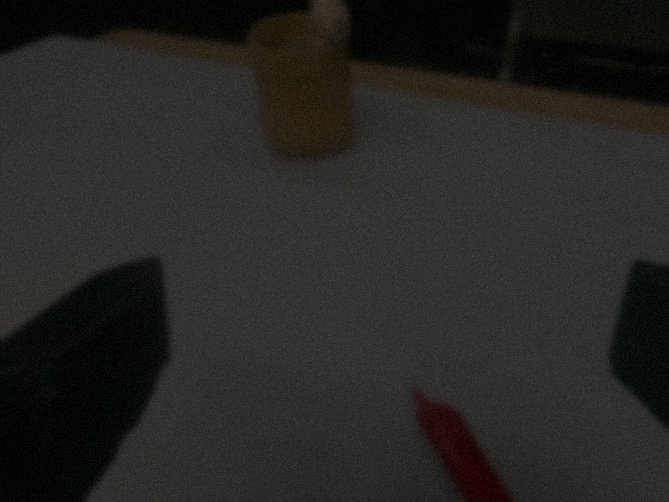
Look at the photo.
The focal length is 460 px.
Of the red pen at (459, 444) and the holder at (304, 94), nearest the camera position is the red pen.
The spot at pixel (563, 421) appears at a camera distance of 184mm.
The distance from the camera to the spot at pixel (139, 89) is 449mm.
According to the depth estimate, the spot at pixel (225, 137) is 371mm from the camera.
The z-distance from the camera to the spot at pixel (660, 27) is 1394mm.
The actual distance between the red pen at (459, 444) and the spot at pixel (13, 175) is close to 367mm.
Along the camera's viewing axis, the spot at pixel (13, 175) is 349mm out.
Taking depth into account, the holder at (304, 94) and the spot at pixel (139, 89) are 232mm apart.
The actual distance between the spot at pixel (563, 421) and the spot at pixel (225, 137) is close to 308mm.
